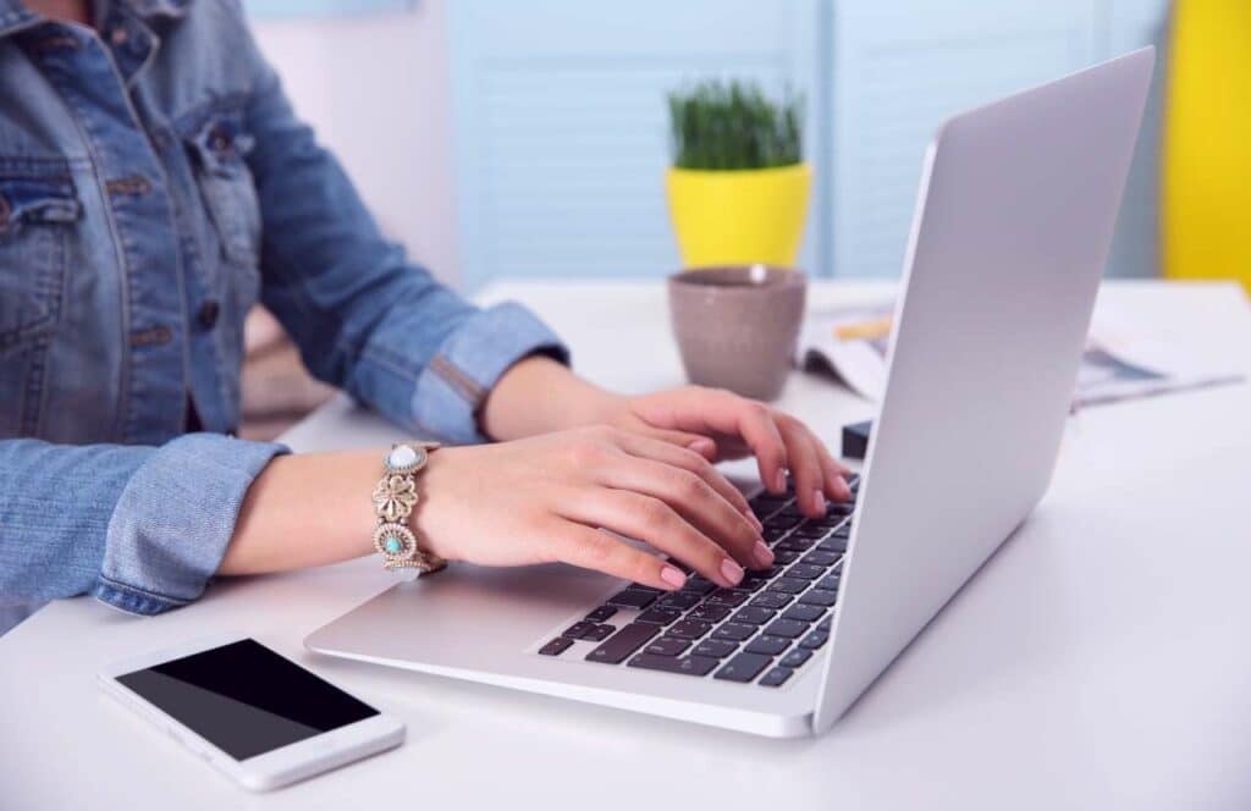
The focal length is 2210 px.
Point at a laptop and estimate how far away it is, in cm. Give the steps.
Position in the image: (913, 473)
Endpoints: (574, 699), (1150, 80)
Size in the image = √((1150 − 574)² + (699 − 80)²) = 846 px
Real size ≈ 34.2 cm
Distance from the camera = focal length × real size / size in the image = 2210 × 34.2 / 846 = 89.3 cm
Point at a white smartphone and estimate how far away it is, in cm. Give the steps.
Position in the image: (251, 711)
Endpoints: (100, 673), (398, 744)
Size in the image = √((398 − 100)² + (744 − 673)²) = 306 px
Real size ≈ 12.0 cm
Distance from the camera = focal length × real size / size in the image = 2210 × 12.0 / 306 = 86.7 cm
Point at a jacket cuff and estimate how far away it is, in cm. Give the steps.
Position in the image: (176, 520)
Endpoints: (114, 606), (235, 439)
Size in the image = √((235 − 114)² + (606 − 439)²) = 206 px
Real size ≈ 9.3 cm
Distance from the camera = focal length × real size / size in the image = 2210 × 9.3 / 206 = 99.8 cm
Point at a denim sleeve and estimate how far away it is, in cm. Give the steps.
Position in the image: (368, 288)
Endpoints: (244, 33), (480, 439)
Size in the image = √((480 − 244)² + (439 − 33)²) = 470 px
Real size ≈ 29.5 cm
Distance from the camera = focal length × real size / size in the image = 2210 × 29.5 / 470 = 138.7 cm
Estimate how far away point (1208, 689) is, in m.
0.892
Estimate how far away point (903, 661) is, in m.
0.913
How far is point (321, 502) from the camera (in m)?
1.006
